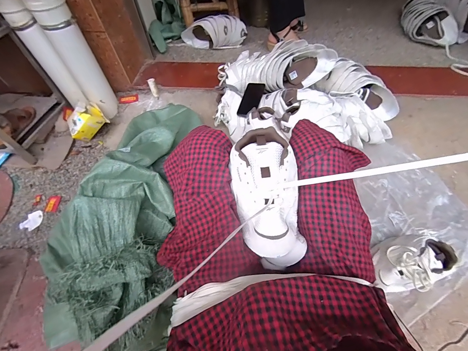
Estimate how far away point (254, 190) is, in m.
0.359
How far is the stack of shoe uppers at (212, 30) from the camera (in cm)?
118.3
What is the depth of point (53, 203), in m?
0.893
